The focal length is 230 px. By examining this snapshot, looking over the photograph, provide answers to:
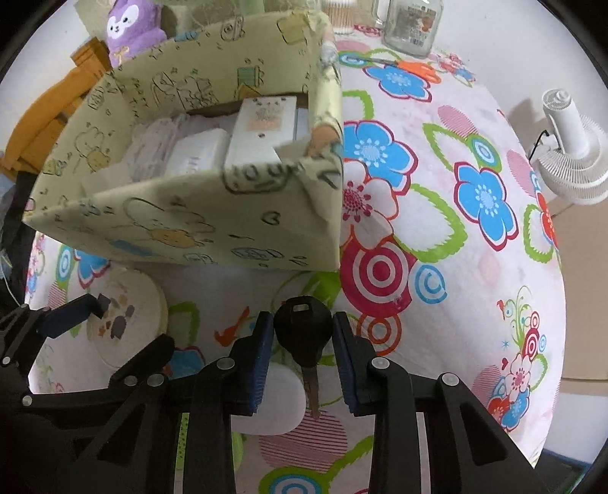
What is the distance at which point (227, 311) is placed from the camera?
14.5 centimetres

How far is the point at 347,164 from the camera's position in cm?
16.8

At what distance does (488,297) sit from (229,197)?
0.19 meters

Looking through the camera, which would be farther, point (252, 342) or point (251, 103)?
point (251, 103)

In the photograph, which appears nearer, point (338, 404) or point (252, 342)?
point (252, 342)

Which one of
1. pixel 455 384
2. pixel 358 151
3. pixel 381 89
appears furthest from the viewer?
pixel 381 89

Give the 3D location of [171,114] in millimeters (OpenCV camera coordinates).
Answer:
(-122, -135, 161)

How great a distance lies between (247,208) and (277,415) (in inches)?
4.48

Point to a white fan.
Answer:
[570, 144]

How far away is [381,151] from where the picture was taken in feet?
0.56

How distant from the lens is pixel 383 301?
142 millimetres

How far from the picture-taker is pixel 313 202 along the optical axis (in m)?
0.06

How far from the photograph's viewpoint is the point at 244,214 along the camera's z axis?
2.63 inches

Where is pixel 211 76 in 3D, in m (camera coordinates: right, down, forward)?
(-0.074, -0.150, 0.136)

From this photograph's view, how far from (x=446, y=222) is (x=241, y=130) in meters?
0.17

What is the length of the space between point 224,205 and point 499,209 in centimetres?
22.5

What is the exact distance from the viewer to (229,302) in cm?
14.6

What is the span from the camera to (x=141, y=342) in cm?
11.7

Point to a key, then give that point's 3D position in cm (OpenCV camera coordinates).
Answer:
[301,324], at (0.0, 3.3, 11.8)
